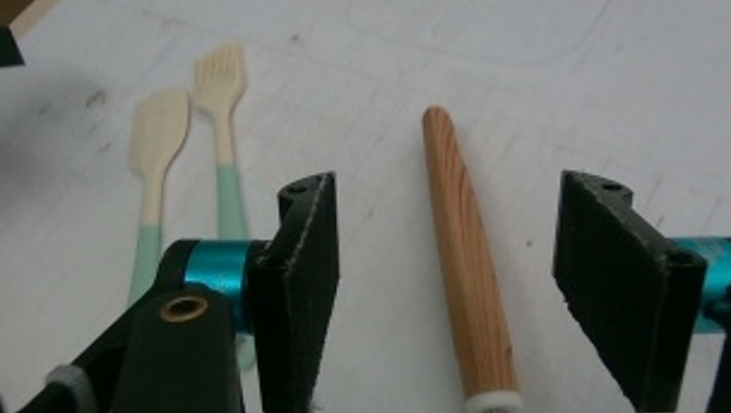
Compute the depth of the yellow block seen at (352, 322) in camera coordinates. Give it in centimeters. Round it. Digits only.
No yellow block visible.
